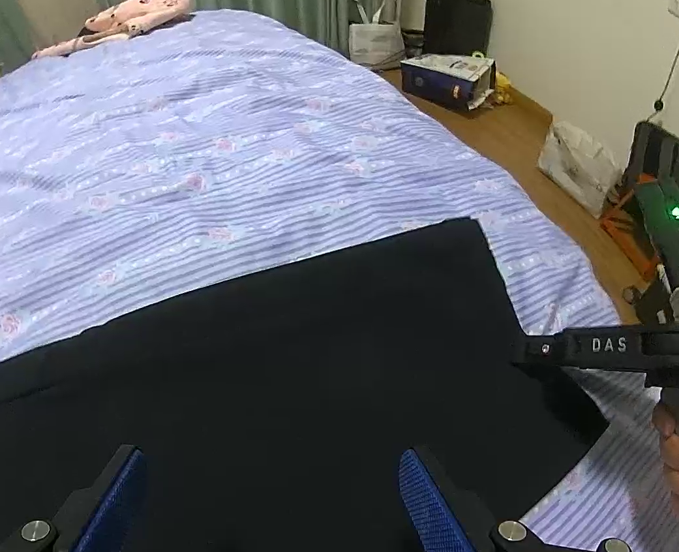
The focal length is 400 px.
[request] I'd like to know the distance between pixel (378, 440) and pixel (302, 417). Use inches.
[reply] around 1.6 in
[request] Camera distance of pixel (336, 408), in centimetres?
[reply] around 19.8 cm
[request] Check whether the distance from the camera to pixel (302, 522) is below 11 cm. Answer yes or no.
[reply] no
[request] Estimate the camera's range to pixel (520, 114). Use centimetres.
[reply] around 176.9 cm
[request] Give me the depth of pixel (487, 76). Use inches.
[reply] around 64.1 in
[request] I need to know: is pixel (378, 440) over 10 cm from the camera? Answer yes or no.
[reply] yes
